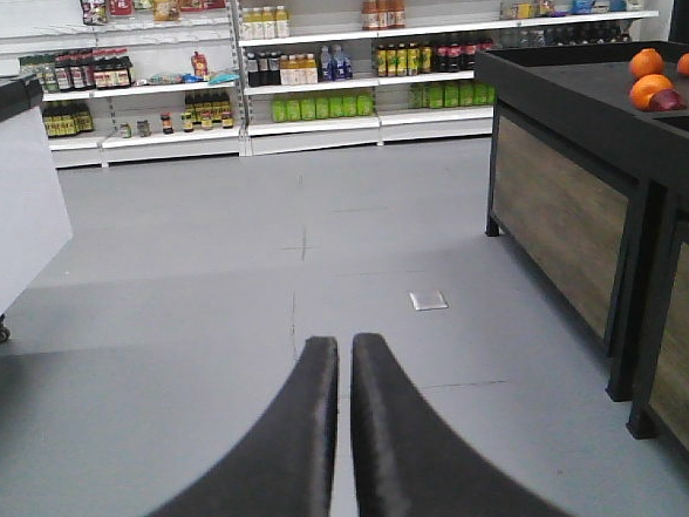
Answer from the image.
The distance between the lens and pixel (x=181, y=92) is 3.9 metres.
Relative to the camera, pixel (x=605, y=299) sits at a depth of 1.5 metres.
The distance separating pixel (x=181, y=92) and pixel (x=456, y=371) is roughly 3.1 metres.
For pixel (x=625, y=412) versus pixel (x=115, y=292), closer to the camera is pixel (x=625, y=412).
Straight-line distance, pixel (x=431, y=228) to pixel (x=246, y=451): 2.5 metres.
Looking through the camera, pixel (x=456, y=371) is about 1.7 metres away.
